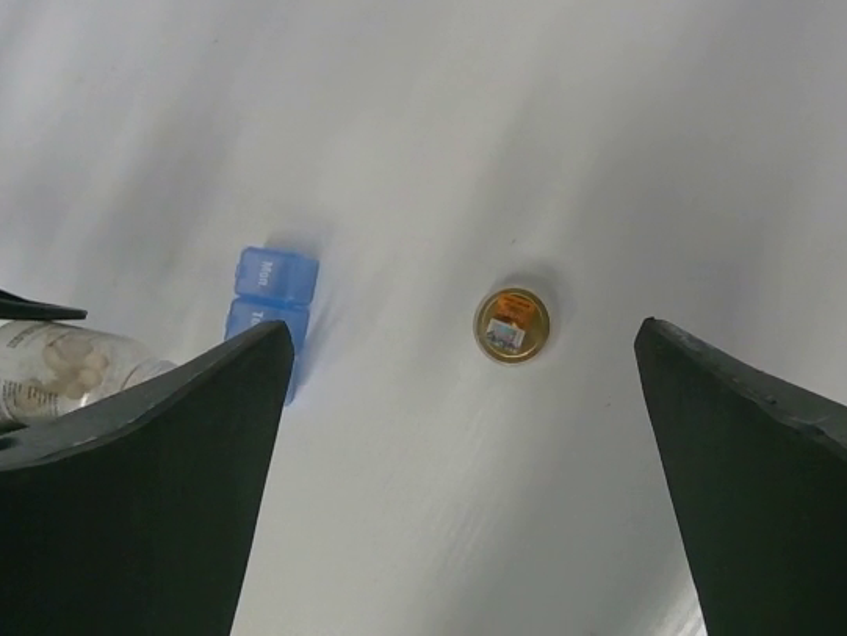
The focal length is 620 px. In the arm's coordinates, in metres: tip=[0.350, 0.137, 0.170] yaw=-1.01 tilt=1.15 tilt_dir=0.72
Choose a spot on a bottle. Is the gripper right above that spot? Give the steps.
Bottle: pixel (33, 370)
Where the gripper would land: (577, 370)
Gap right in the image ≈ -0.239 m
Gap up in the image ≈ 0.000 m
Image right, in the arm's axes = (cos(yaw), sin(yaw)) = (cos(-1.01), sin(-1.01)) = (0.532, -0.847)
Image up, in the arm's axes = (-sin(yaw), cos(yaw)) = (0.847, 0.532)
Move = gap right × image right + gap up × image up = -0.239 × (0.532, -0.847) + 0.000 × (0.847, 0.532) = (-0.127, 0.202) m
New position = tip + move = (0.350, 0.137) + (-0.127, 0.202) = (0.223, 0.339) m
Length of the move = √((-0.127)² + 0.202²) = 0.239 m
Lined up (within 0.02 m)? 0.239 ≥ 0.02, so no
